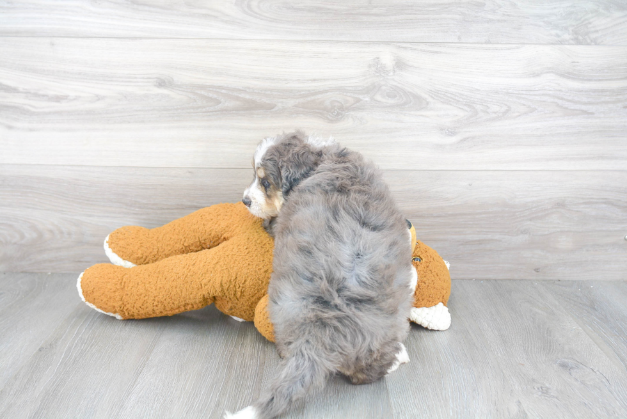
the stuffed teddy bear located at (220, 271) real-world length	0.580m
